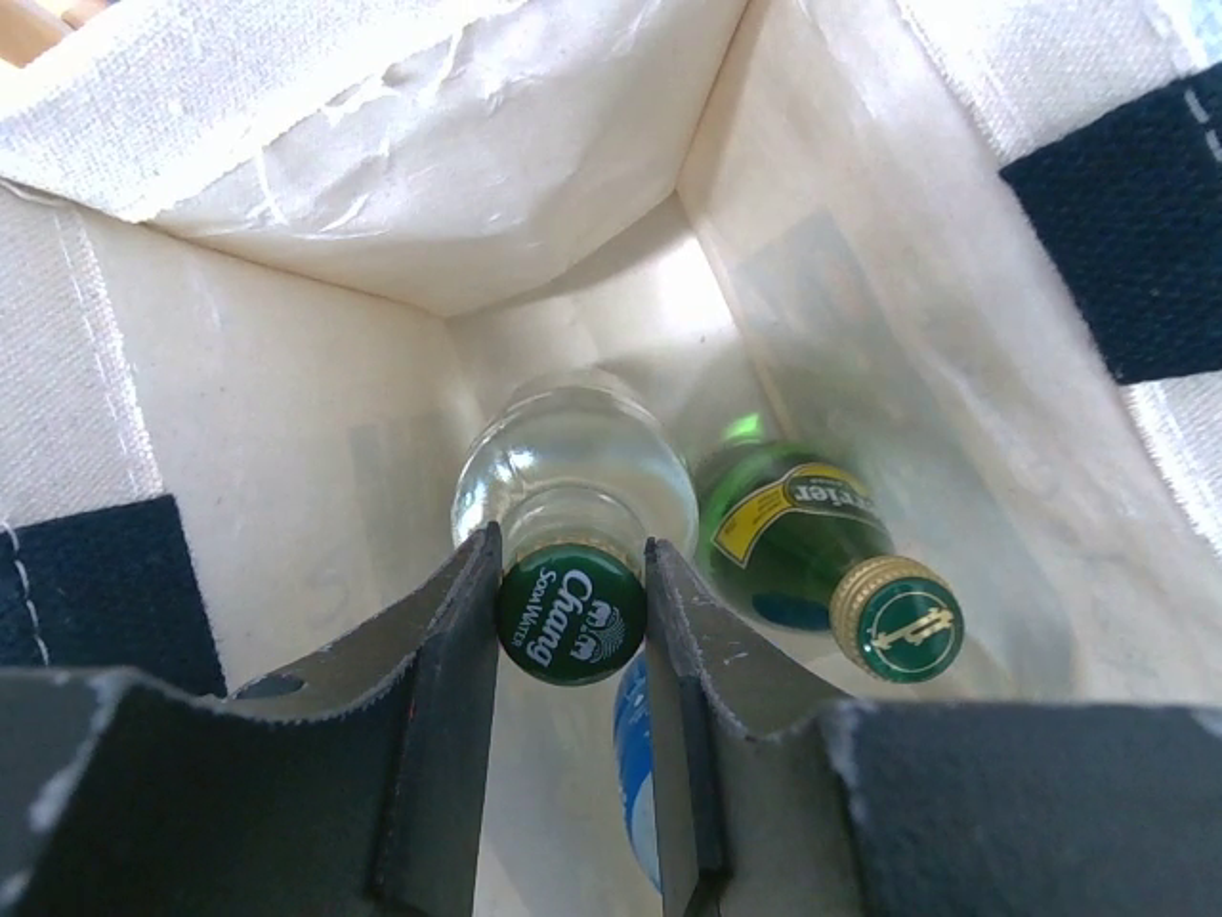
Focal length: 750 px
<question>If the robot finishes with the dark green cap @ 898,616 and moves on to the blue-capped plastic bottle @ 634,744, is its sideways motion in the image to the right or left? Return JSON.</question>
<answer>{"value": "left"}</answer>
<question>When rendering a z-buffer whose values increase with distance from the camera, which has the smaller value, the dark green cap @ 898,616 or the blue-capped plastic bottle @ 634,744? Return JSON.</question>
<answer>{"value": "the blue-capped plastic bottle"}</answer>
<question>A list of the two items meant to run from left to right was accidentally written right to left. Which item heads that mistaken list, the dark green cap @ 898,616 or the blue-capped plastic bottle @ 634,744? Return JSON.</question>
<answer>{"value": "the dark green cap"}</answer>
